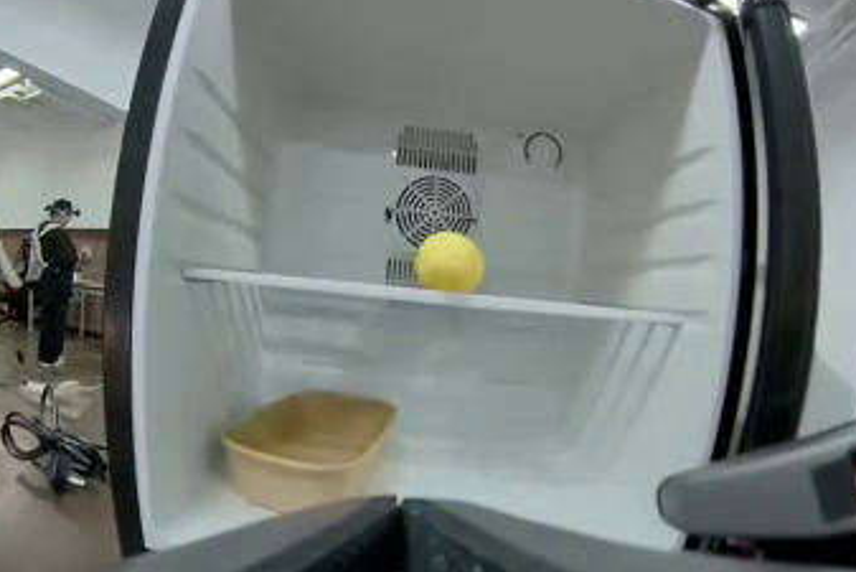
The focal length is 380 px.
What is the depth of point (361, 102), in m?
0.401
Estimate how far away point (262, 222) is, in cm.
37.6
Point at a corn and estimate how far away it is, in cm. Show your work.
Position in the image: (453, 263)
Edges: (417, 261), (483, 261)
Apparent size = 483 − 417 = 66 px
Physical size ≈ 4.5 cm
Depth = focal length × physical size / apparent size = 380 × 4.5 / 66 = 25.9 cm
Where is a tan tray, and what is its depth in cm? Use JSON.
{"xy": [308, 443], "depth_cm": 37.6}
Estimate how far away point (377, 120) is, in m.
0.405
